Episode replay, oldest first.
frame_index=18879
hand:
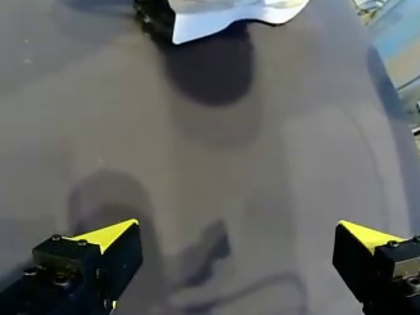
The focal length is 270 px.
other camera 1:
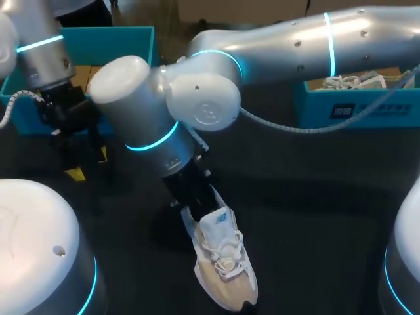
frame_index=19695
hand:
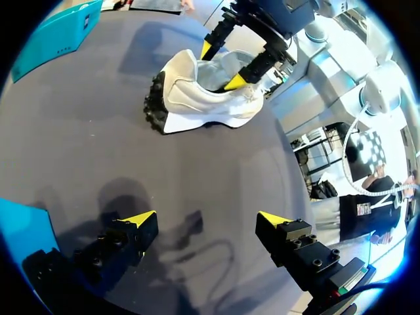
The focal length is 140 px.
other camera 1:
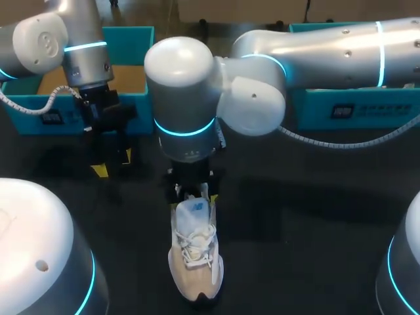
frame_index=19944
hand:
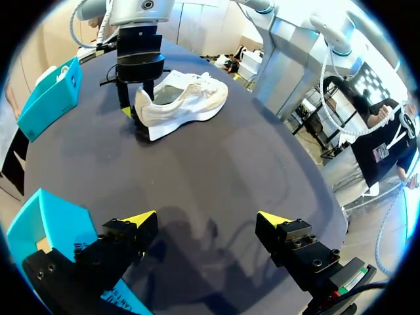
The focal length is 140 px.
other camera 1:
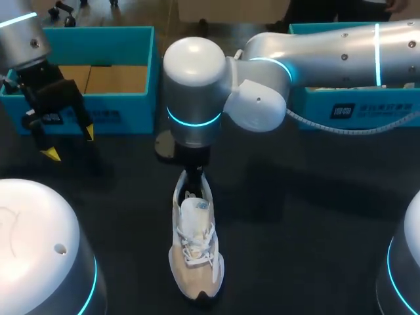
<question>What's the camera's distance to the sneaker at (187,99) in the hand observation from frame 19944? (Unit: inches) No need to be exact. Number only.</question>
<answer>11</answer>
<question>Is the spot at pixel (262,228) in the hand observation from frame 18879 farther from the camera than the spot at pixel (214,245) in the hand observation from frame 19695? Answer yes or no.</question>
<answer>Yes.</answer>
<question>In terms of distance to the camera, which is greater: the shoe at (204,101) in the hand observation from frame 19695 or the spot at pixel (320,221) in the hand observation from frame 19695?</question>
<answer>spot at pixel (320,221) in the hand observation from frame 19695</answer>
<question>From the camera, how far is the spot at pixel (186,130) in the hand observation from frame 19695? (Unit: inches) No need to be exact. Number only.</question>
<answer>9</answer>
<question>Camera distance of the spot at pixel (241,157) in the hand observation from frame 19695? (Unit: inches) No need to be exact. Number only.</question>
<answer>11</answer>
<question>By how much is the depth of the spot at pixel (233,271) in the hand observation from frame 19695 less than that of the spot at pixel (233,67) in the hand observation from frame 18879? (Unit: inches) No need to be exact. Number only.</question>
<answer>4</answer>
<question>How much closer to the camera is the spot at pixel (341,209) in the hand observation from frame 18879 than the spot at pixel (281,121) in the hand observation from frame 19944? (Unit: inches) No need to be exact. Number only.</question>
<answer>7</answer>
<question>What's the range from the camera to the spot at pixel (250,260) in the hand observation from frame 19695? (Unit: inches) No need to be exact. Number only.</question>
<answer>8</answer>
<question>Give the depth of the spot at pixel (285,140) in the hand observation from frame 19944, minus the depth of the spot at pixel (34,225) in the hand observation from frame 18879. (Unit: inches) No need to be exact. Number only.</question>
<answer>9</answer>
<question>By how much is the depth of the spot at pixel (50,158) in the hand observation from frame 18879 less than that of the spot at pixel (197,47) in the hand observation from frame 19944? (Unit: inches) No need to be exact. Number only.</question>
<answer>68</answer>
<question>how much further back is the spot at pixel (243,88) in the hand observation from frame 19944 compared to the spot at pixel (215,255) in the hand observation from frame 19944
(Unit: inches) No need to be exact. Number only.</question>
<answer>11</answer>
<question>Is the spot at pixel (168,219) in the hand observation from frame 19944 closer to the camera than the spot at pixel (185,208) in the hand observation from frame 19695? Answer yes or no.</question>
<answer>No.</answer>
